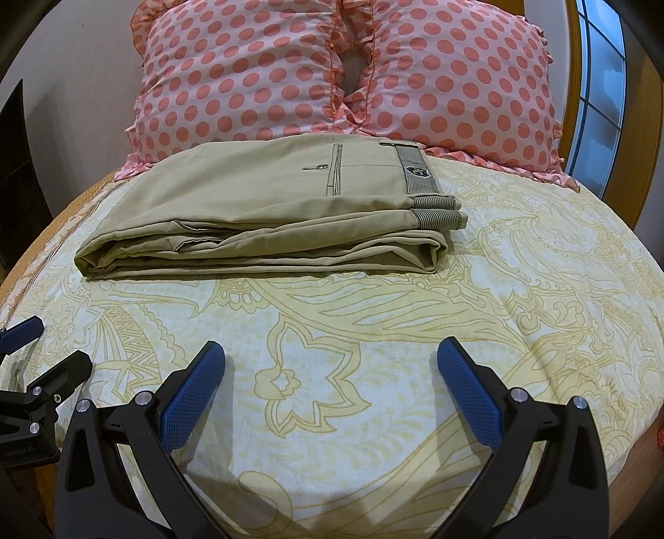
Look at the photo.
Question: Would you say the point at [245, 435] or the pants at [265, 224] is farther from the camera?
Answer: the pants at [265, 224]

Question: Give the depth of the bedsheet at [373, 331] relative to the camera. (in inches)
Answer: roughly 4.7 in

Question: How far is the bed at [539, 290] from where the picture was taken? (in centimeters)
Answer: roughly 13.2 cm

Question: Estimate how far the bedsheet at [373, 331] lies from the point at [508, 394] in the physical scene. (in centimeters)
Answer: roughly 7.1 cm

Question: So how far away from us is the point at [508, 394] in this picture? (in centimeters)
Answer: roughly 6.1 cm

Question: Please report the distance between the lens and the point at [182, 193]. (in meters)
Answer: roughly 0.216 m

